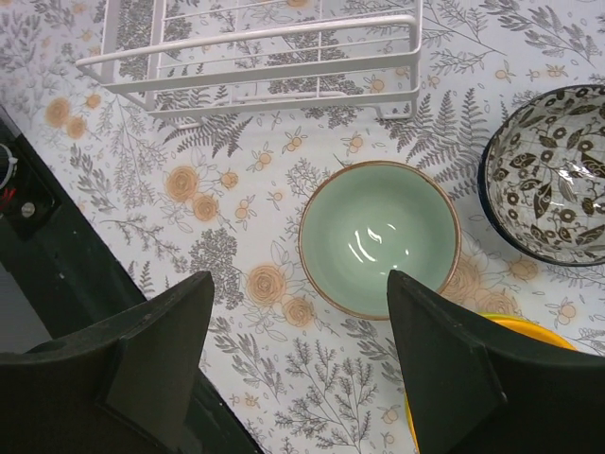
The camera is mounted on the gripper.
Along the camera's viewing axis, the rack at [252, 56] is 39.5 cm out.
The sideways correction needed to align the end effector with the rack is 5.4 cm to the left.
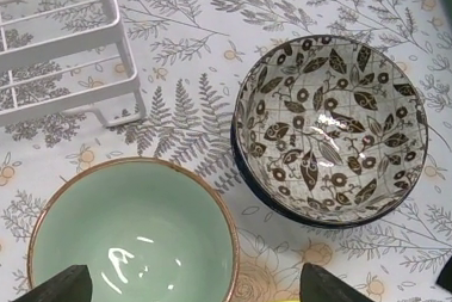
Along the camera's viewing axis, the dark floral bowl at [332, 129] is 32.3 cm out.
The sideways correction needed to align the end effector with the dark floral bowl is 9.3 cm to the right.
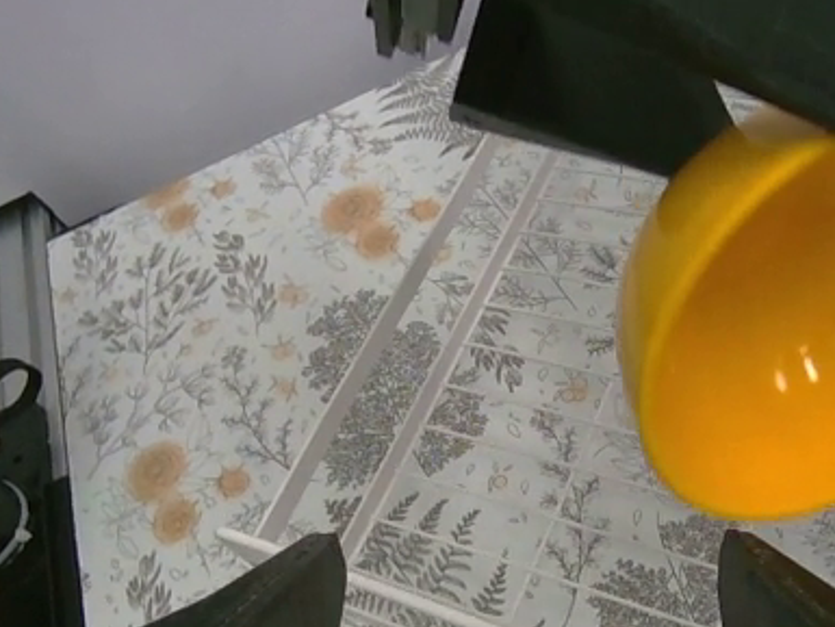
Along the camera's viewing axis, the rack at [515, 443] is 46.4 cm out.
The sideways correction needed to align the end effector with the rack is 1.1 cm to the left.
